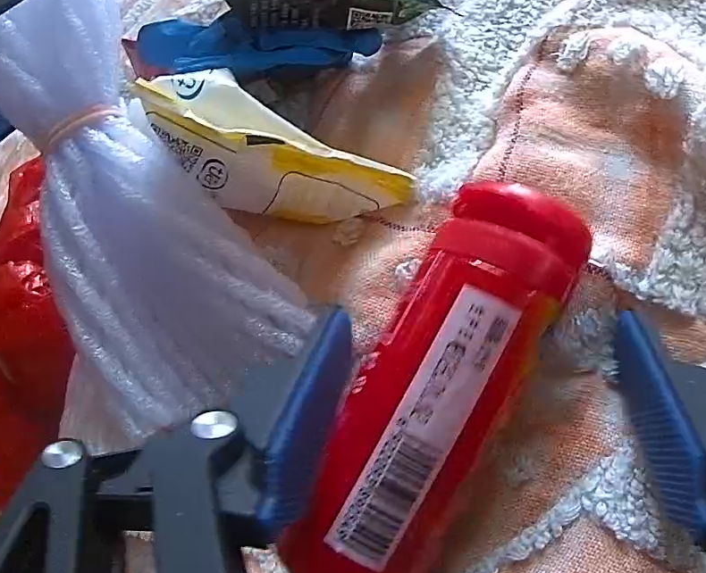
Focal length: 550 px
Point (545, 229) or point (54, 203): which one is nearer the camera?
A) point (545, 229) B) point (54, 203)
=> A) point (545, 229)
Distance, point (254, 341) to point (134, 484)?
A) 4 inches B) 2 inches
=> B) 2 inches
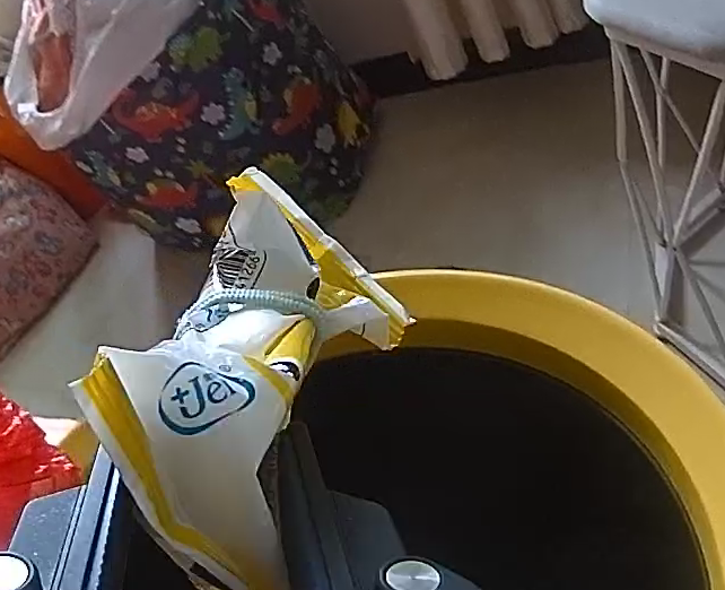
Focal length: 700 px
Point (314, 303) or point (513, 340): which one is nearer the camera?
A) point (314, 303) B) point (513, 340)
=> A) point (314, 303)
Distance, point (513, 340) to point (234, 329)?
A) 10 inches B) 5 inches
=> B) 5 inches
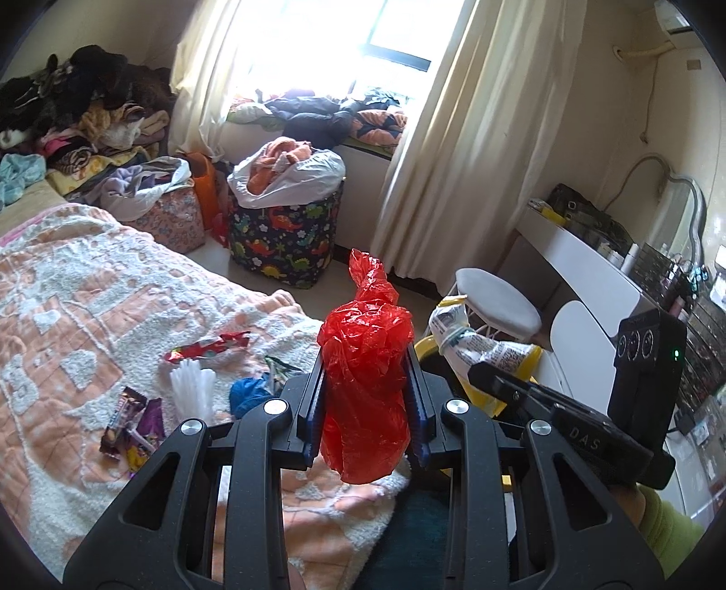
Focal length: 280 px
Point (301, 56) or point (280, 250): which one is nearer the camera?
A) point (301, 56) B) point (280, 250)
=> B) point (280, 250)
Distance, point (282, 204) to point (228, 79)?
A) 370 inches B) 80 inches C) 172 inches D) 37 inches
=> D) 37 inches
